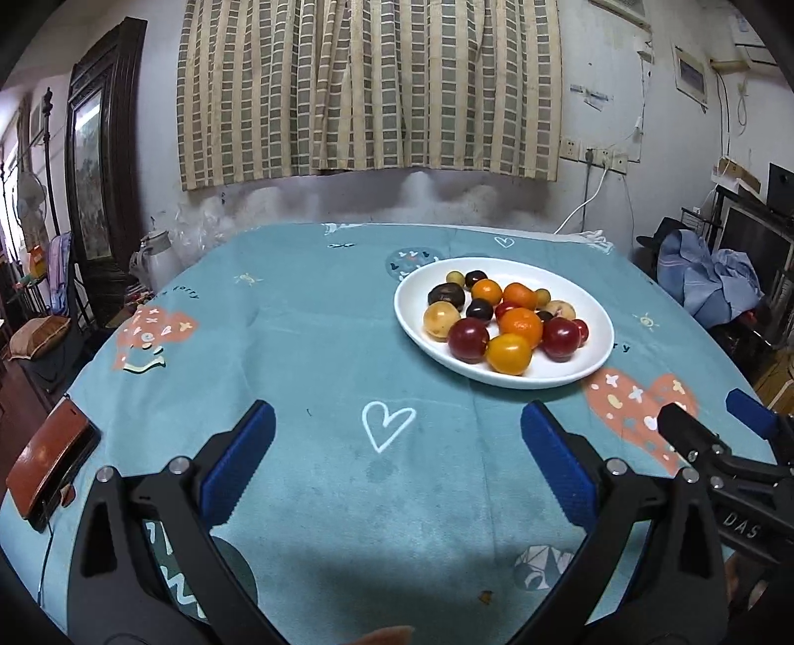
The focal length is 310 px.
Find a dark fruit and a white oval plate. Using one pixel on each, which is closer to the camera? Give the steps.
Dark fruit: pixel (467, 339), depth ~ 26.8 cm
White oval plate: pixel (406, 307), depth ~ 33.3 cm
Compare the depths: 26.8 < 33.3
Answer: dark fruit
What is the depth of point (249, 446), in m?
0.084
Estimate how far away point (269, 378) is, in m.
0.263
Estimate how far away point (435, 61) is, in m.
0.715
